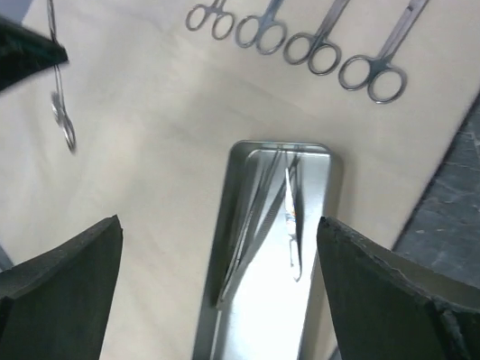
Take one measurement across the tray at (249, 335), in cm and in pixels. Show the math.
Physical size ~ 8.5 cm
Edge pixels: (209, 261), (312, 278)
Size in the image = sqrt((312 - 209)**2 + (278 - 261)**2) = 104 px
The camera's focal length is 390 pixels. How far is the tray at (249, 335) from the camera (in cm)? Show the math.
Distance = focal length * physical size / size in the image = 390 * 8.5 / 104 = 31.9 cm
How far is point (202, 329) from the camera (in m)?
0.325
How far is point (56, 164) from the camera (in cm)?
48.8
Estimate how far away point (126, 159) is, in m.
0.422
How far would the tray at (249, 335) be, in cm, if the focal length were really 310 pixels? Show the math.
Distance = focal length * physical size / size in the image = 310 * 8.5 / 104 = 25.3 cm
